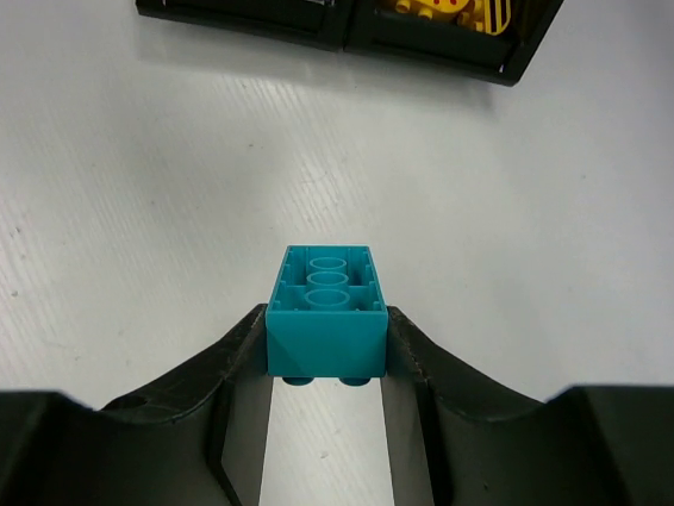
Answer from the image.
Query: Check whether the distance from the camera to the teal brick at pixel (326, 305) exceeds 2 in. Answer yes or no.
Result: yes
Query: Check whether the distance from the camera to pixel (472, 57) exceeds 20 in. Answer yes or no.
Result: no
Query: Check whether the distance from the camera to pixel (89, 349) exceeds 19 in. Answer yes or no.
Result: no
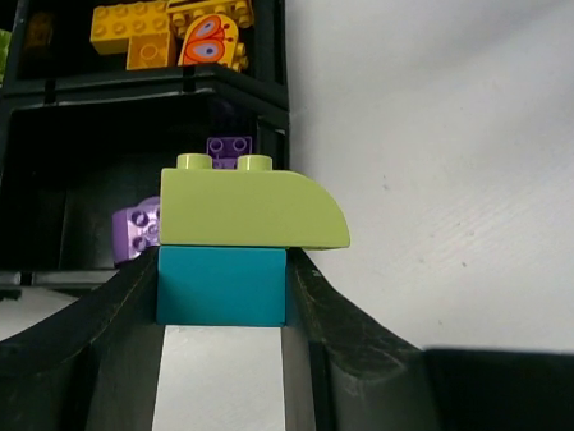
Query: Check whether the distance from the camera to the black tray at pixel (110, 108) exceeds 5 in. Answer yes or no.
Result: yes
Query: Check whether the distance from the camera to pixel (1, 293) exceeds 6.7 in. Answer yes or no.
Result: yes
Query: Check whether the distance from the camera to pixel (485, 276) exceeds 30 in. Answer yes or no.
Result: no
